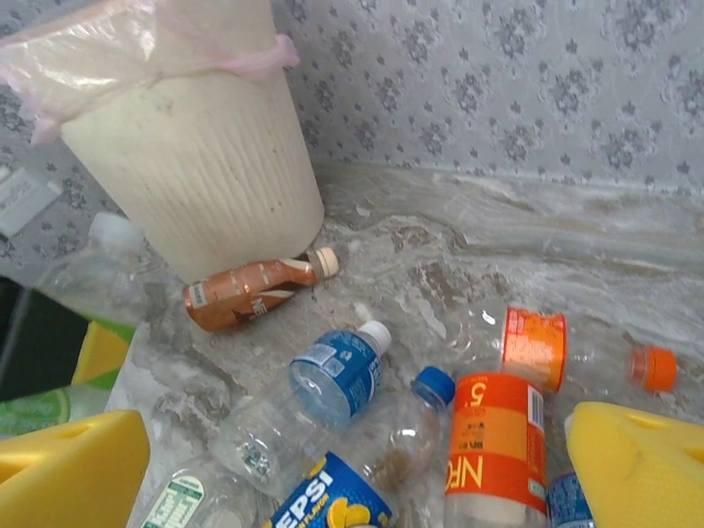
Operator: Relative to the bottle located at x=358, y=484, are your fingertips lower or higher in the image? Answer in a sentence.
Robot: In the image, the fingertips appear higher than the bottle located at x=358, y=484.
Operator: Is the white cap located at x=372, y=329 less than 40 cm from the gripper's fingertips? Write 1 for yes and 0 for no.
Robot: 1
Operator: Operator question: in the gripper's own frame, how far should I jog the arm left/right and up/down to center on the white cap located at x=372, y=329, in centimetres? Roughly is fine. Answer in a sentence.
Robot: Move the gripper 2 cm right and 14 cm down.
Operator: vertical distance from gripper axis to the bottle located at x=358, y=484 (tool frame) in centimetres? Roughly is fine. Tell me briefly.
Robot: Should be 16 cm down.
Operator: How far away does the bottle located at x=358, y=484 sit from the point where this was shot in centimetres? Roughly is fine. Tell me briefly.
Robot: Roughly 26 cm from the viewpoint.
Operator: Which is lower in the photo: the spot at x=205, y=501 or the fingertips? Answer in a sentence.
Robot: The spot at x=205, y=501 is lower in the photo.
